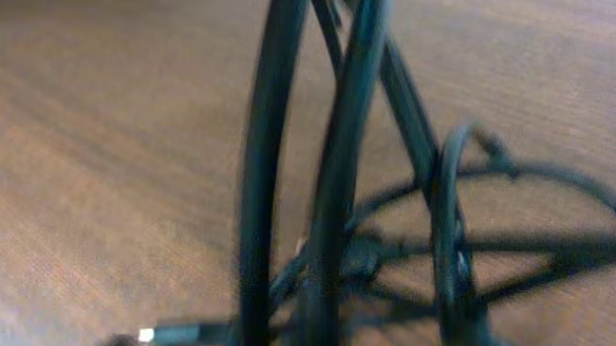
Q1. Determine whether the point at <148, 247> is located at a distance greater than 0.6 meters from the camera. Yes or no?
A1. no

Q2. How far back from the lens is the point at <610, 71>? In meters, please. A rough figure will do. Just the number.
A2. 0.33

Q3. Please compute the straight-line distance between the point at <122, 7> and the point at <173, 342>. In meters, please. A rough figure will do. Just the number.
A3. 0.36

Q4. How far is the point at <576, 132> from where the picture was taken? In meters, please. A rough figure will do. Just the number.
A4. 0.30

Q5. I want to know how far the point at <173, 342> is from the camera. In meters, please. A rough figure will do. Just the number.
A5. 0.23

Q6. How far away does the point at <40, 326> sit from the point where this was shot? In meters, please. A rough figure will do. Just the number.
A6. 0.25

